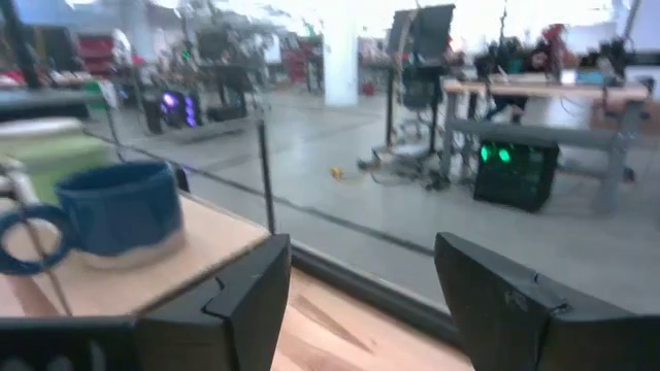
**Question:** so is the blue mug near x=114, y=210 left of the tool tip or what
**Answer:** yes

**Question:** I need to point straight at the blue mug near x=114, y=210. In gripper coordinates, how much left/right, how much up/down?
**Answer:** left by 21.2 cm, down by 7.4 cm

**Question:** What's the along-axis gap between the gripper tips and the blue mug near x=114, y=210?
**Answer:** 18.5 cm

